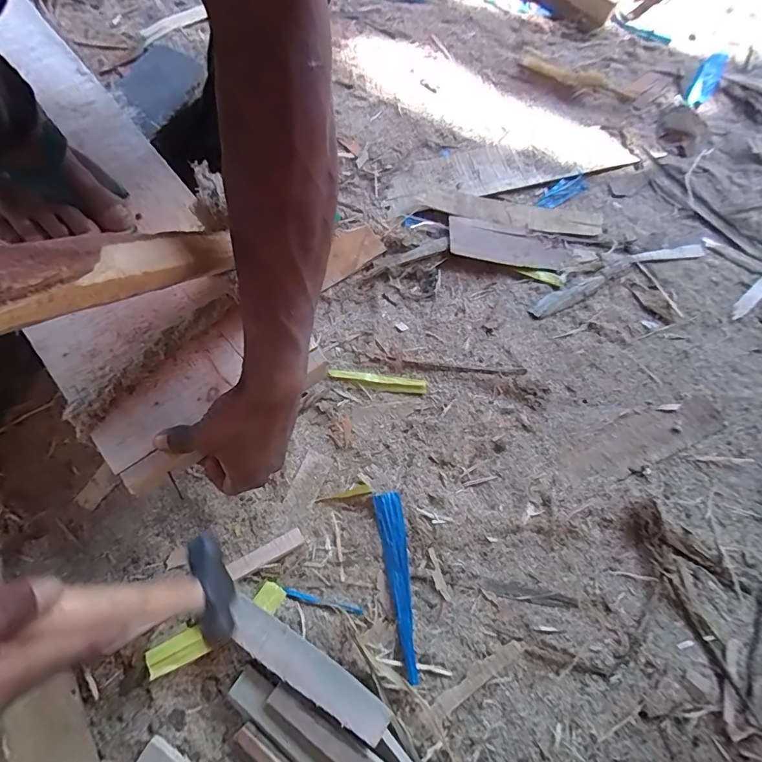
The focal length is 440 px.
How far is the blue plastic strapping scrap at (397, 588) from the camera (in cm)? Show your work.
Opposite edges: (384, 493), (418, 684)
Physical size ≈ 20.3 cm
Apparent size = √((418 − 384)² + (684 − 493)²) = 194 px
Depth = focal length × physical size ÷ apparent size = 440 × 20.3 ÷ 194 = 46.0 cm
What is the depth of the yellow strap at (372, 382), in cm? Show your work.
Opposite edges: (328, 375), (428, 388)
Physical size ≈ 12.6 cm
Apparent size = √((428 − 328)² + (388 − 375)²) = 101 px
Depth = focal length × physical size ÷ apparent size = 440 × 12.6 ÷ 101 = 54.9 cm
